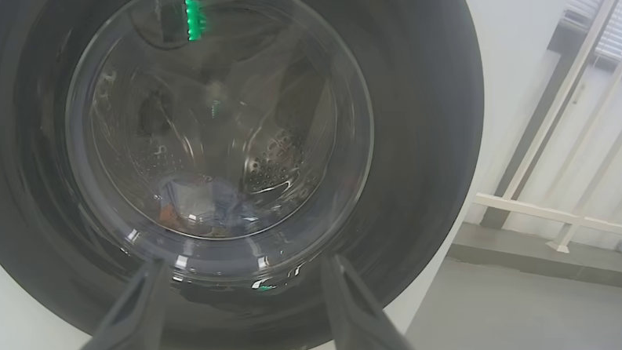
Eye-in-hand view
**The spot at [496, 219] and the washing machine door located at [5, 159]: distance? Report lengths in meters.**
1.642 meters

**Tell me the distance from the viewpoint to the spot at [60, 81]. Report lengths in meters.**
0.309 meters

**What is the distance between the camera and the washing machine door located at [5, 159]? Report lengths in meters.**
0.294 meters

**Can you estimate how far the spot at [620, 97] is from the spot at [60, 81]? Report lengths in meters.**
1.554 meters

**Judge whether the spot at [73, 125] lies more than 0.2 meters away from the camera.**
Yes

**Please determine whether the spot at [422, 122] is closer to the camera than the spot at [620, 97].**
Yes

